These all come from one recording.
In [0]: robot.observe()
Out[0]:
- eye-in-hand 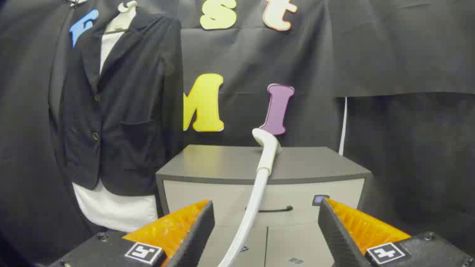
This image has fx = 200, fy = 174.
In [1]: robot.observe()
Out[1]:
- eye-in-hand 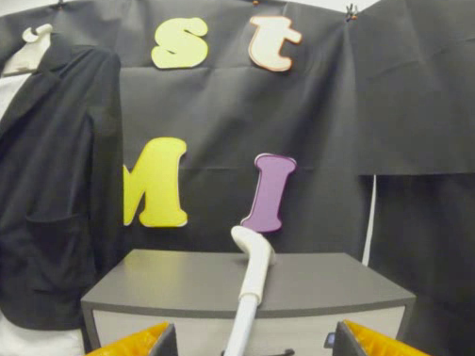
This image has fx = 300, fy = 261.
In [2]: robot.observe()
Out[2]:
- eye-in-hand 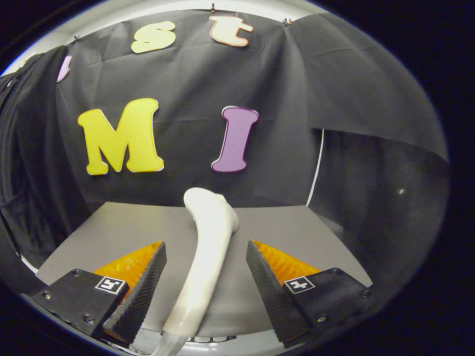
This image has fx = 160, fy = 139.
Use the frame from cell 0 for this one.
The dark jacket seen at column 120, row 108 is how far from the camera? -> 50.0 centimetres
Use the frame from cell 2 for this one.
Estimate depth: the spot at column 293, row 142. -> 64.2 centimetres
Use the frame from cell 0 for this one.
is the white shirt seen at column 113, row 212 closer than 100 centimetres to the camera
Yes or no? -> yes
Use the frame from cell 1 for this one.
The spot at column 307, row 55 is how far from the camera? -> 101.8 centimetres
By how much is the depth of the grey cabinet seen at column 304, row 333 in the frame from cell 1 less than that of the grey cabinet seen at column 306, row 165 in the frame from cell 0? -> 13.8 centimetres
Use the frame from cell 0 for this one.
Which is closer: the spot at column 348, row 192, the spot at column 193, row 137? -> the spot at column 348, row 192
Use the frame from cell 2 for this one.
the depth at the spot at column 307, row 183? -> 68.8 centimetres
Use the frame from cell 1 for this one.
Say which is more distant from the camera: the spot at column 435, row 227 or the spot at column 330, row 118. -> the spot at column 330, row 118
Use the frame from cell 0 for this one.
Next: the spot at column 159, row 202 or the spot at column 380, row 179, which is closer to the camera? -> the spot at column 159, row 202
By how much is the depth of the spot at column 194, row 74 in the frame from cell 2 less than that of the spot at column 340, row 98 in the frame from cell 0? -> 46.1 centimetres
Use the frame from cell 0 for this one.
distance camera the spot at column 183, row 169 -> 49.5 centimetres
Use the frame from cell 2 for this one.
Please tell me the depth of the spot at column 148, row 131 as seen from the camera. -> 50.0 centimetres
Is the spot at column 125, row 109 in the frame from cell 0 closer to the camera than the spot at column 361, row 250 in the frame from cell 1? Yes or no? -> yes
